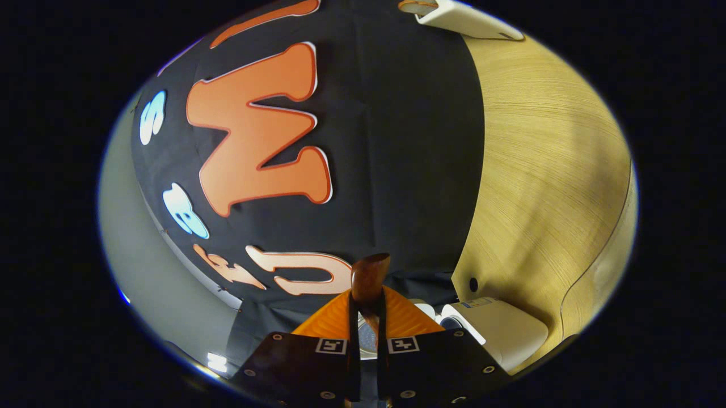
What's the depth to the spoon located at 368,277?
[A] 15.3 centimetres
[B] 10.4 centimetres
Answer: [B] 10.4 centimetres
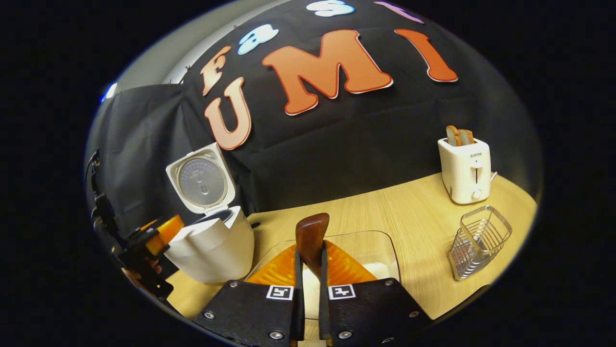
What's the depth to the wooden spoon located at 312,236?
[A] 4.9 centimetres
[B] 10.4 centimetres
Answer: [B] 10.4 centimetres
